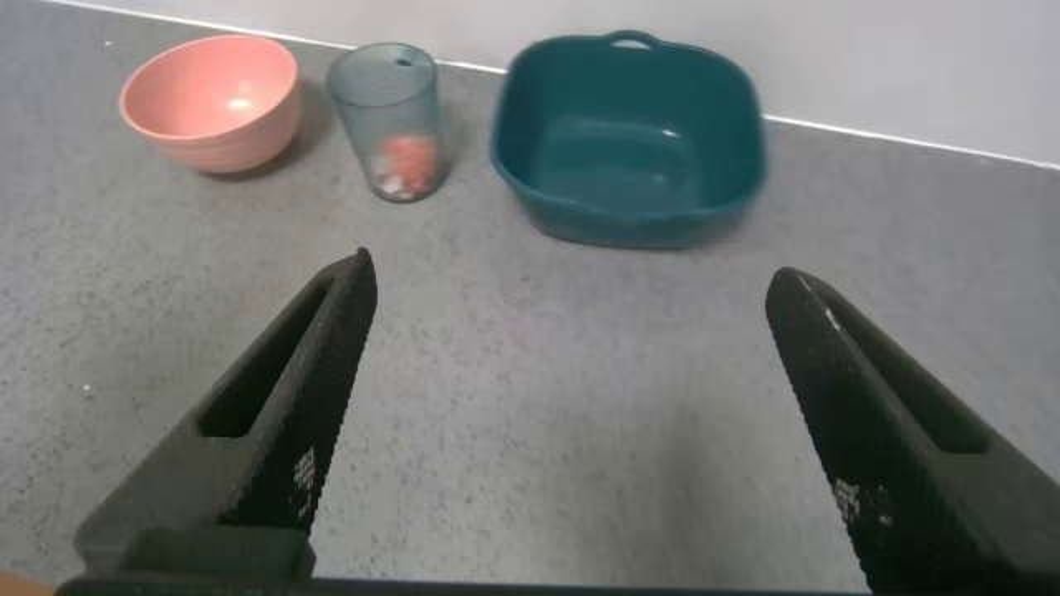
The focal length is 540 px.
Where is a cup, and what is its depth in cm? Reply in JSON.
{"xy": [386, 121], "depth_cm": 40.5}
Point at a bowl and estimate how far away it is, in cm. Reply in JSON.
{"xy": [211, 101], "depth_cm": 51.1}
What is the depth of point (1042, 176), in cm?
50.4
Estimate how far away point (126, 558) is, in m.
0.060
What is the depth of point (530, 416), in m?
0.374
